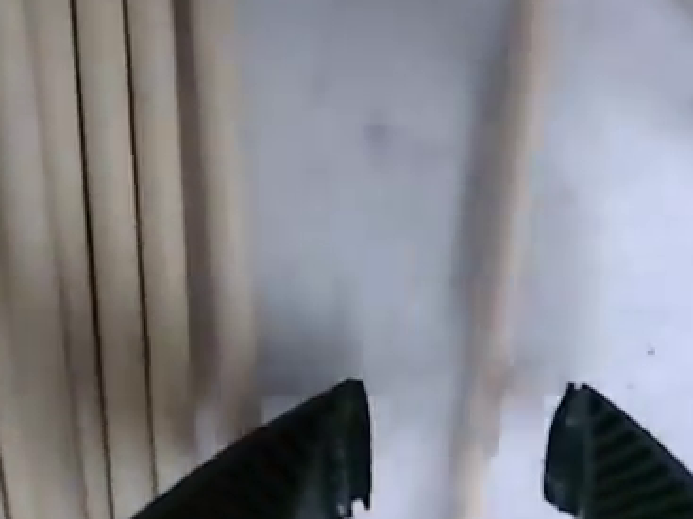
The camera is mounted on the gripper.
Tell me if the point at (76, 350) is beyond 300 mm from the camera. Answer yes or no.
no
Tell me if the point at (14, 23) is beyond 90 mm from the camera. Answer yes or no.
yes
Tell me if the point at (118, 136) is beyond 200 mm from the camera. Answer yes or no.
no
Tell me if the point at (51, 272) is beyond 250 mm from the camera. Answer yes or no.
no
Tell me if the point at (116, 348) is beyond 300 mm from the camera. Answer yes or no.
no
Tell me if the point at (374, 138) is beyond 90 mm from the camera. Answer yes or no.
yes
